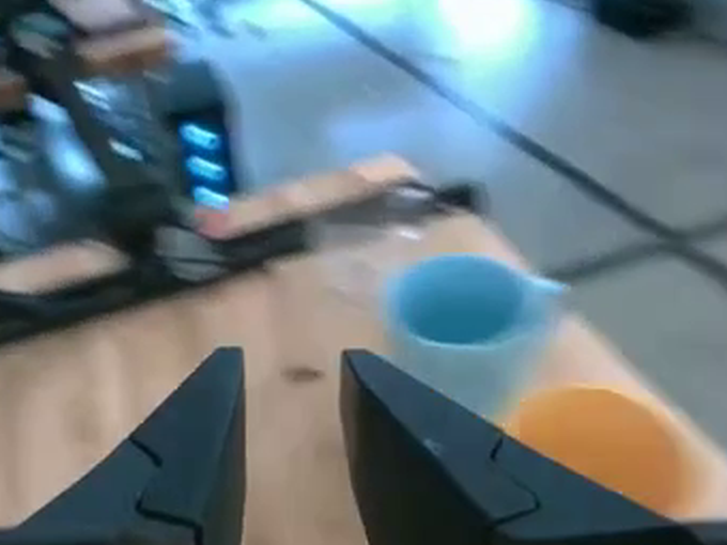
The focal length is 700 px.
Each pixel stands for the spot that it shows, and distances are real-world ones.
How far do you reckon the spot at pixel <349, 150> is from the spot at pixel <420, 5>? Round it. Approximately 1.8 meters.
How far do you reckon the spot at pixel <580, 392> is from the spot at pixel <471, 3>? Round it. Approximately 4.2 meters.
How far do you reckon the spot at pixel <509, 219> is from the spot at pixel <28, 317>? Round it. Approximately 1.8 meters.
